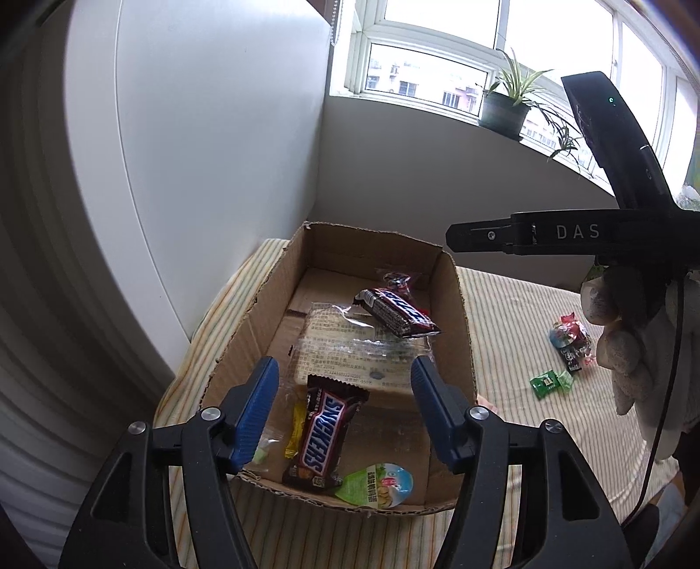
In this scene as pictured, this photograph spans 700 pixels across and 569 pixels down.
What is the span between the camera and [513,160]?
585 millimetres

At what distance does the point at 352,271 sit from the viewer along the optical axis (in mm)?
319

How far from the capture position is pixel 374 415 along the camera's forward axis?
0.19m

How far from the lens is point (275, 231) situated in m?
0.44

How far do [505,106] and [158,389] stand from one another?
887mm

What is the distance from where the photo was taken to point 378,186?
0.70m

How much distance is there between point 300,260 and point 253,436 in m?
0.23

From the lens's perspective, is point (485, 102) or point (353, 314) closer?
point (353, 314)

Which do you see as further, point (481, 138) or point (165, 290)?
point (481, 138)

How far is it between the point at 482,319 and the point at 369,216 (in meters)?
0.54

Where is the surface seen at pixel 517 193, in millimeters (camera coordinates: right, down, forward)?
(512, -289, 644)

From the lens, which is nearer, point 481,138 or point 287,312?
point 287,312

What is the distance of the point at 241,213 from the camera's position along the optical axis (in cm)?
29.3

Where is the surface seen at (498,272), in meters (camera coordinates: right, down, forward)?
(0.536, -0.063, 0.835)

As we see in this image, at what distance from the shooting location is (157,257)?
0.512 feet

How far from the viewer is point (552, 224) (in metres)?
0.09

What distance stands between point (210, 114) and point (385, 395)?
0.27 meters

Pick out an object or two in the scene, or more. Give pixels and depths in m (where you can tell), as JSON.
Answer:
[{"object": "clear bread packet", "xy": [350, 350]}, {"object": "dark wrapped sweet", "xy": [396, 280], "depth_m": 0.268}, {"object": "open cardboard box", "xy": [454, 315], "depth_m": 0.227}, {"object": "green packet", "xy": [550, 383], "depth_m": 0.226}, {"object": "yellow sweet", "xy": [296, 426], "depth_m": 0.173}, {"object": "potted plant", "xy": [508, 110], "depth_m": 0.502}]
